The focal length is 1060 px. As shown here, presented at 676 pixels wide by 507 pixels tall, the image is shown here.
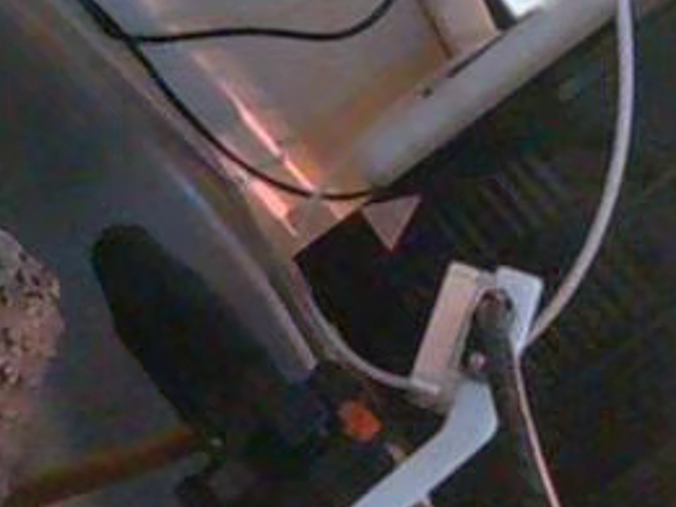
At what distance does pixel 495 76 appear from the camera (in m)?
0.713

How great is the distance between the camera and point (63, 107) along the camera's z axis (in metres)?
0.564

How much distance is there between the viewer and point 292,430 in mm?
293

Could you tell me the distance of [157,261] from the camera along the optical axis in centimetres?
32.3

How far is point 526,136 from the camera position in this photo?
69.5 cm

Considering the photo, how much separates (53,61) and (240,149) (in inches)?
10.14

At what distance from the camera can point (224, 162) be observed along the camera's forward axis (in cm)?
75.4

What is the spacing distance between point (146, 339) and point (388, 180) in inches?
16.67

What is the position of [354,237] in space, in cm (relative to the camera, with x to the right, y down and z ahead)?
(1.1, -1.0, 71.3)

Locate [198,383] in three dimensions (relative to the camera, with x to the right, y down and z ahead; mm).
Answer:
(-40, 37, 303)

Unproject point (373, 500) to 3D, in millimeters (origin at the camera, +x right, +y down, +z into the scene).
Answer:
(9, 64, 278)

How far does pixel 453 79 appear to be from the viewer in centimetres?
72.6

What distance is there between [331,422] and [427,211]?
1.382ft

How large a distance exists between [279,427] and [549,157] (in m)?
0.434

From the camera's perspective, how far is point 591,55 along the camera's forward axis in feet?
2.310

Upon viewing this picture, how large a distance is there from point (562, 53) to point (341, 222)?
18.5 centimetres

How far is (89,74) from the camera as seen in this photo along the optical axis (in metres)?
0.568

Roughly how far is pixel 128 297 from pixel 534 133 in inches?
17.04
